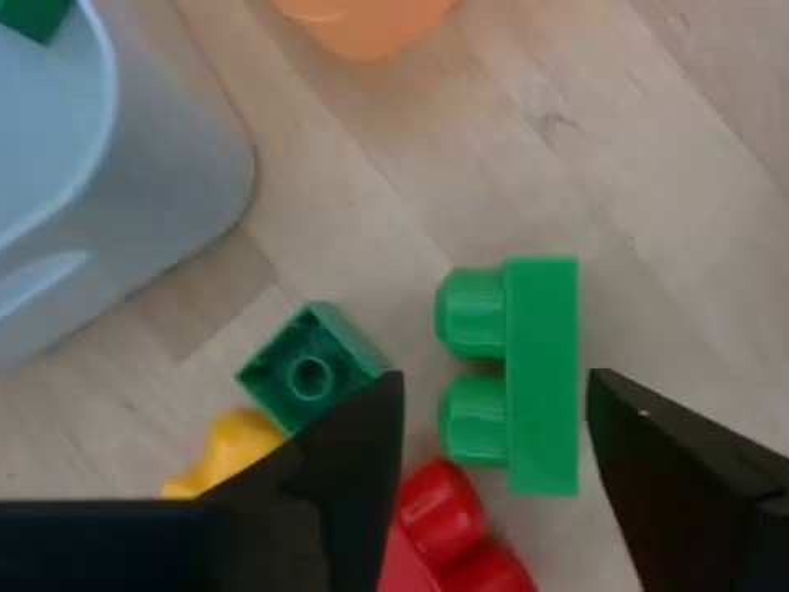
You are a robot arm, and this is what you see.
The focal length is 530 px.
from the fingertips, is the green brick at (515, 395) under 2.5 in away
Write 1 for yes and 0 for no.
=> 1
